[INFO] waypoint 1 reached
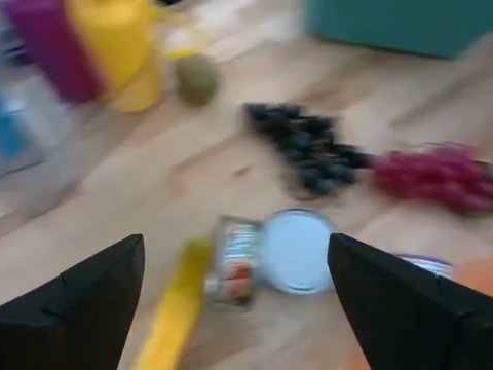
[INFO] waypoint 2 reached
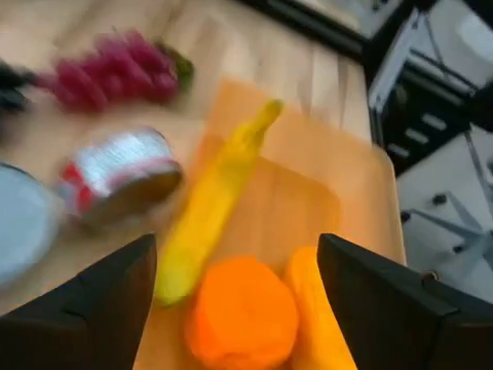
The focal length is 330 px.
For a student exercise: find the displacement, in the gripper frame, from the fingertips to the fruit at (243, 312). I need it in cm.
1.1 right, 8.7 down, 7.0 forward
